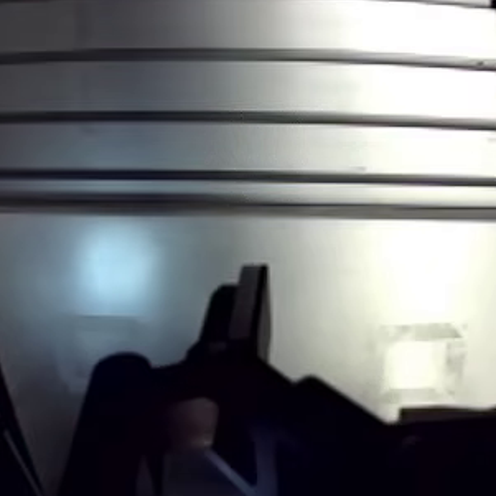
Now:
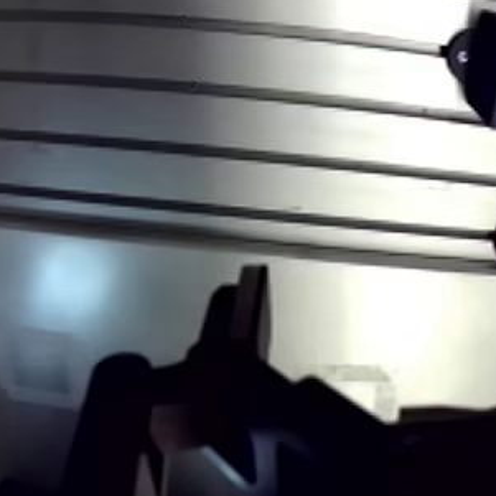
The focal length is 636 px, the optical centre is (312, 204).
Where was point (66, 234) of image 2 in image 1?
[123, 214]
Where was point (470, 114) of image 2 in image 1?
out of view
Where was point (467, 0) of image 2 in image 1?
out of view
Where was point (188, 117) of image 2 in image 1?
[242, 85]
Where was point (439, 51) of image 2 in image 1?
[490, 4]
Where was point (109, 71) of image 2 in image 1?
[159, 43]
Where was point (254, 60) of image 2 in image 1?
[306, 22]
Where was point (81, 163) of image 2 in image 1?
[134, 140]
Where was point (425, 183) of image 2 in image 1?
[483, 135]
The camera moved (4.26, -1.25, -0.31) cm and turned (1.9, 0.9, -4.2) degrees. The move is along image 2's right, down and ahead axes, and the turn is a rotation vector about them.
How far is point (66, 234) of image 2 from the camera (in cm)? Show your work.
In image 1: (123, 214)
Lens distortion: too large to triangulate
Depth by eye: about 50.4 cm
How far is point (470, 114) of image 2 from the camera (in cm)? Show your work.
In image 1: out of view, so can't triangulate
Depth by eye: about 48.9 cm
